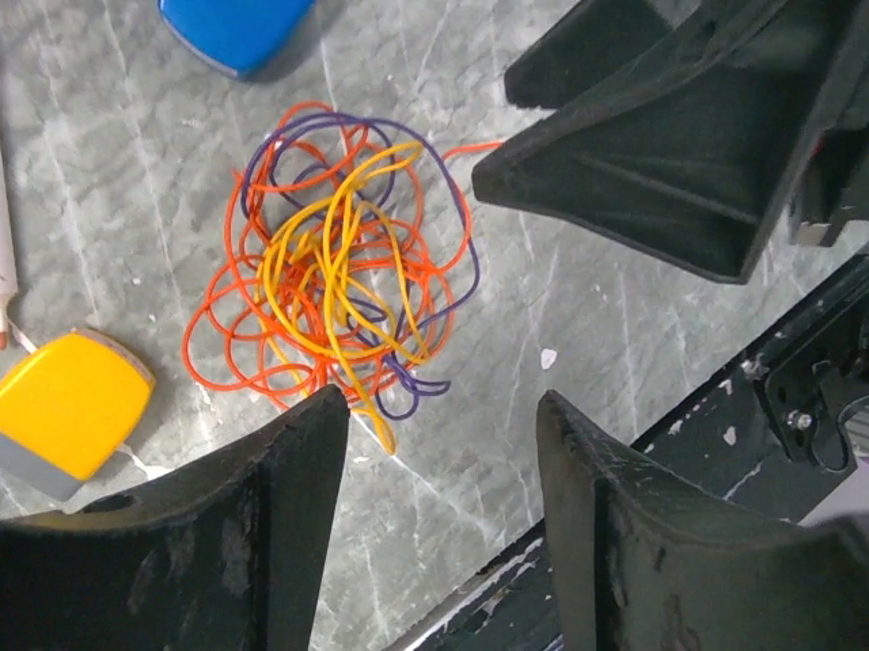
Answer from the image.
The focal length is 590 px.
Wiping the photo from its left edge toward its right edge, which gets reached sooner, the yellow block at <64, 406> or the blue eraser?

The yellow block

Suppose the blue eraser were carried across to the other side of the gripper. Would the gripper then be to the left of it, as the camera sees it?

Yes

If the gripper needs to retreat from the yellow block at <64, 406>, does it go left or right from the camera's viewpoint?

Right

